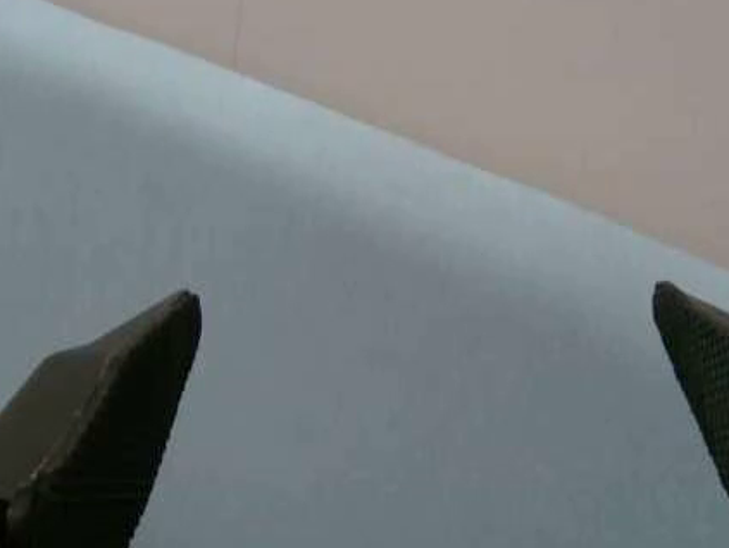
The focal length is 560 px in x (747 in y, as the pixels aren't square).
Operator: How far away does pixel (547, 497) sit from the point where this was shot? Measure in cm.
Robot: 41.3
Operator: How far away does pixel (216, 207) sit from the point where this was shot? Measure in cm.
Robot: 46.6
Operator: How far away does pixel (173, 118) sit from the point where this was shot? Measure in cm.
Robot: 47.9
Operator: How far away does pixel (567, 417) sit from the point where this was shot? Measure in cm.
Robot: 40.2
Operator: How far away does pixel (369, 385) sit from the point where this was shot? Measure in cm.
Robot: 44.4
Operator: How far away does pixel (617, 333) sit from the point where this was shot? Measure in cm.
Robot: 39.7
